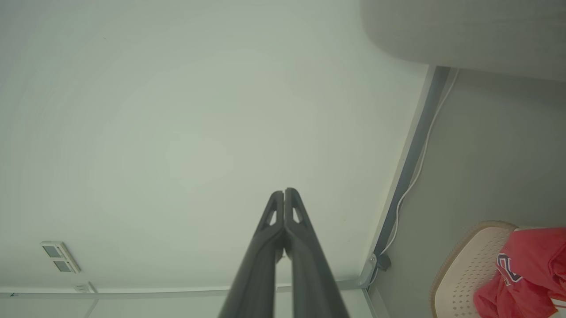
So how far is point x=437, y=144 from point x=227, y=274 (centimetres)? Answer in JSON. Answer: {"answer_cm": 93.2}
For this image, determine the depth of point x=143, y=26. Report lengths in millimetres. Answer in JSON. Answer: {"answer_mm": 505}
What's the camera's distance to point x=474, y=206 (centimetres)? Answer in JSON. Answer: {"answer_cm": 53.2}
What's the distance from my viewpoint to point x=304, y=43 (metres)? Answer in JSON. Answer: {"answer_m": 0.554}
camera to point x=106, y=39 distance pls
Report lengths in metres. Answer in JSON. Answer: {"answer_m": 0.509}
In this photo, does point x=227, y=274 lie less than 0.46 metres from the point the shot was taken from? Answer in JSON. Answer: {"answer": false}
